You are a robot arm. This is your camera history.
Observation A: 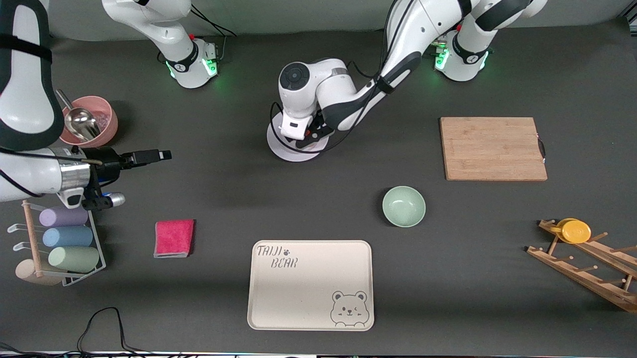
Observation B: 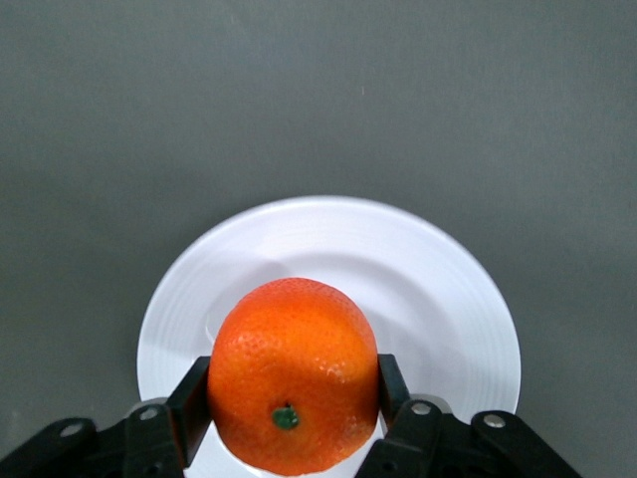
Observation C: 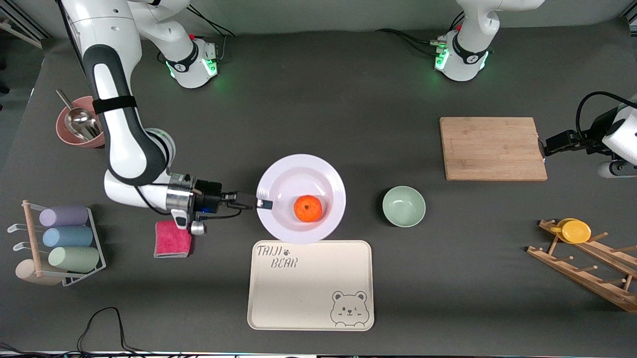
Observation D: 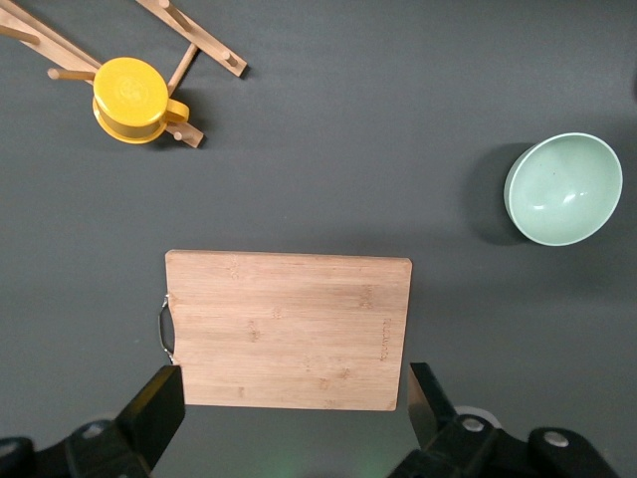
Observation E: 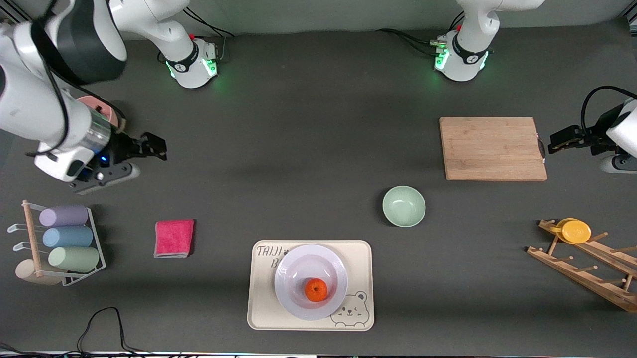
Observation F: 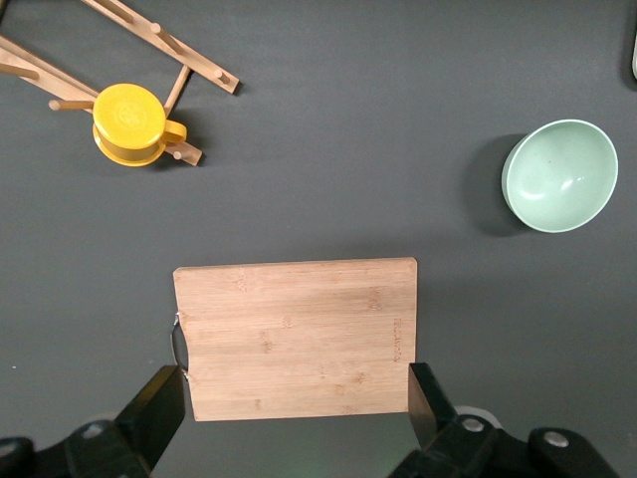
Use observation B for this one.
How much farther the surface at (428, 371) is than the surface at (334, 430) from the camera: 10.5 cm.
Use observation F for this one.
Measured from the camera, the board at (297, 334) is 54.6 cm away.
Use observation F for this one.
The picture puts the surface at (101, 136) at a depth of 38.4 cm.
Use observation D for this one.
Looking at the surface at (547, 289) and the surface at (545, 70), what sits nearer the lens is the surface at (545, 70).
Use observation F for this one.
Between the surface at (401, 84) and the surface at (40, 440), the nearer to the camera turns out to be the surface at (401, 84).
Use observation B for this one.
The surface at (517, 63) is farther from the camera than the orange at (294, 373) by 8.4 cm.
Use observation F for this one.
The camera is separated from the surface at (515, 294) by 54.9 cm.
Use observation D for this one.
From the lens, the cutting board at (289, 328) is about 54.5 cm away.
